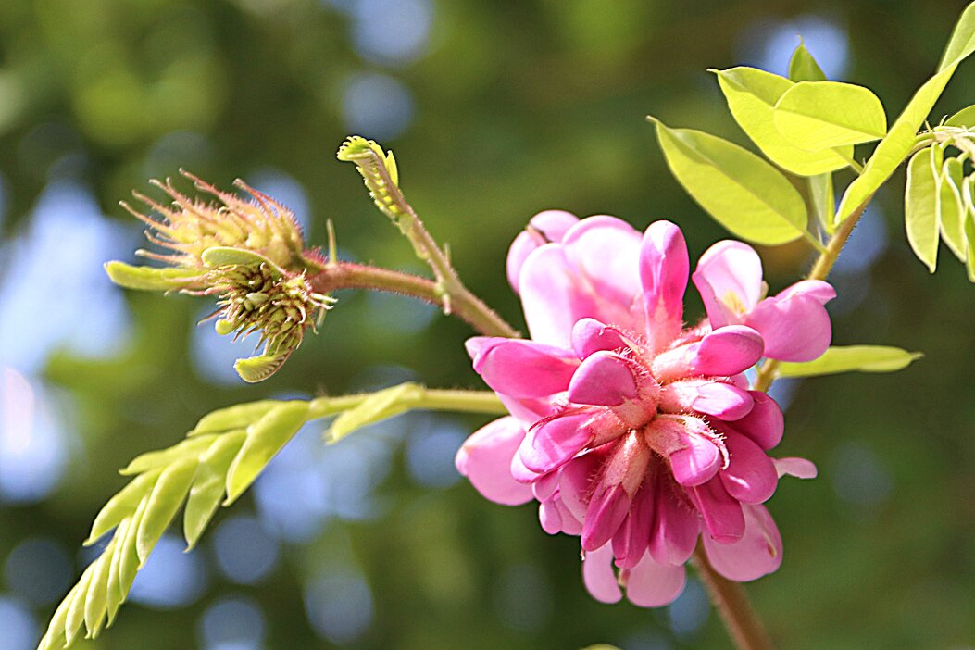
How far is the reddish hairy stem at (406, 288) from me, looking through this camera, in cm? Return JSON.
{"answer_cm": 28.3}
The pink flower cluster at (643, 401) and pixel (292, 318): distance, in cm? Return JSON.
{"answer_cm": 5.5}
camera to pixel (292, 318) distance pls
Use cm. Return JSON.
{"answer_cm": 26.6}
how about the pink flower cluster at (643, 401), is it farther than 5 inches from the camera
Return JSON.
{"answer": true}
